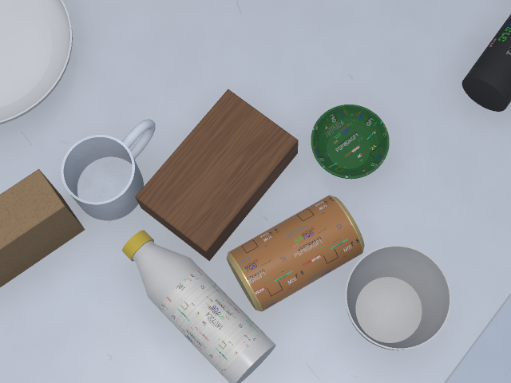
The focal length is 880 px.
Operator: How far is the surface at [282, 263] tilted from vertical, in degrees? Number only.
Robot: 75
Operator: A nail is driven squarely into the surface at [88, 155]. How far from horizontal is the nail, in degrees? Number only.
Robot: 0
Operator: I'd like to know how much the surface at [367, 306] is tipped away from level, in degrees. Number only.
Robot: 0
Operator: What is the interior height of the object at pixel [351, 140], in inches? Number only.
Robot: 0.9
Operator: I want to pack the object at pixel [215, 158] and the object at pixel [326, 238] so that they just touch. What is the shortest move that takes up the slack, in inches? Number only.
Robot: 0.6
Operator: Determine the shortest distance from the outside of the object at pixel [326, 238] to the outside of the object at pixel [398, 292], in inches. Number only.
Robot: 0.6
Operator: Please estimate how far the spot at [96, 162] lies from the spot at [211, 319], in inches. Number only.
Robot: 8.7
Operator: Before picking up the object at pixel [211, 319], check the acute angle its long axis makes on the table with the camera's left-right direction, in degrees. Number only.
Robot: 46
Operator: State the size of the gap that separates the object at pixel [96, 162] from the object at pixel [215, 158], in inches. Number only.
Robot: 0.2
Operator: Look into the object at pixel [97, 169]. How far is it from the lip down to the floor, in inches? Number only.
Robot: 2.3
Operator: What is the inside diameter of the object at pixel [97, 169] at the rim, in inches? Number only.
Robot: 2.6
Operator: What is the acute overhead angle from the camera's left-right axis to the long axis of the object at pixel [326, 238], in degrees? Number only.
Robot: 30
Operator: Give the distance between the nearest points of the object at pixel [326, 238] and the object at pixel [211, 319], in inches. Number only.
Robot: 0.4
